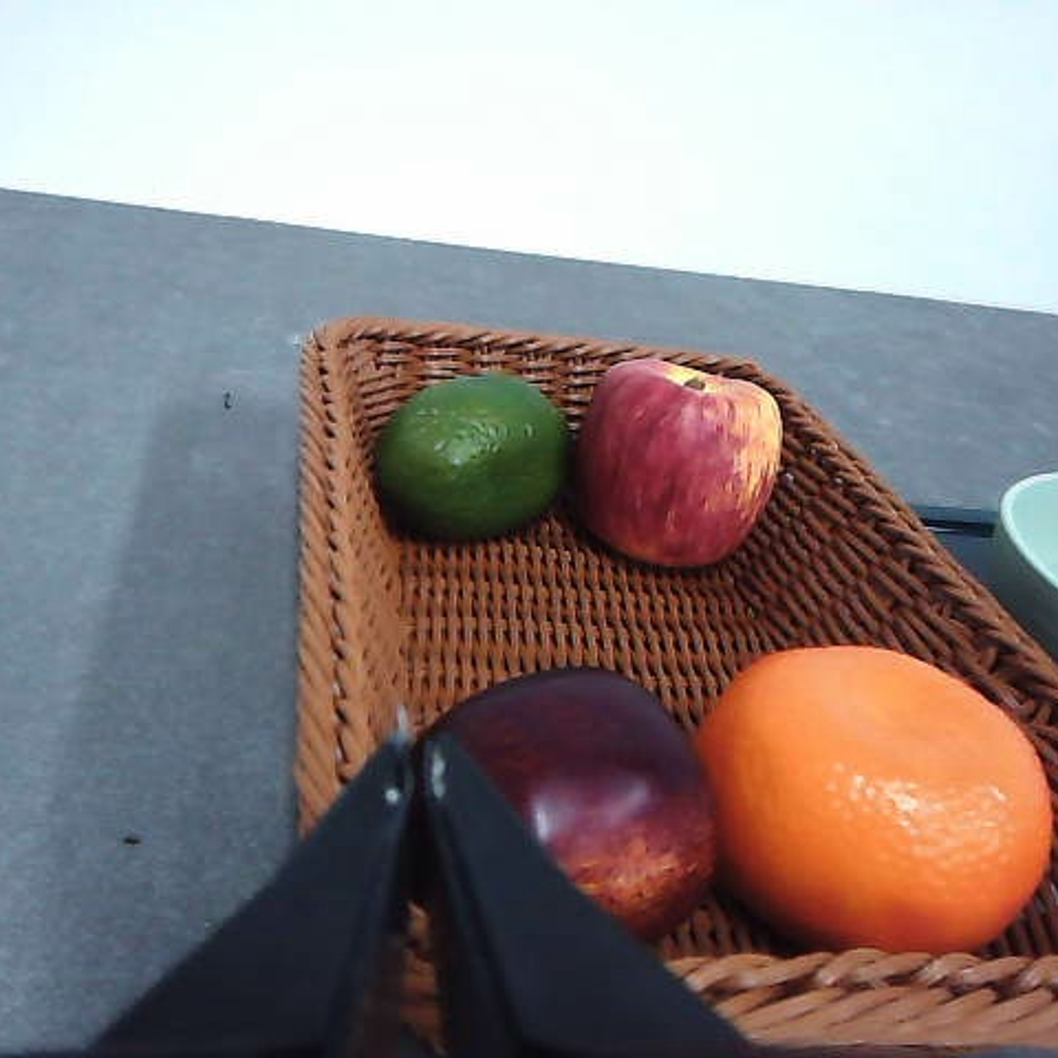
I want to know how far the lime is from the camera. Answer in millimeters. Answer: 336
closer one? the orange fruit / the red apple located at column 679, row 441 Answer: orange fruit
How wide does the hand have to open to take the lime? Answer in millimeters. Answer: 68
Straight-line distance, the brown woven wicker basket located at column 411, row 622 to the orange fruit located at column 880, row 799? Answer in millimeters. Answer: 155
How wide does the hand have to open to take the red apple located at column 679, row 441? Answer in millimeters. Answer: 67
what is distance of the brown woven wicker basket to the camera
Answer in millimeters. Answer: 324
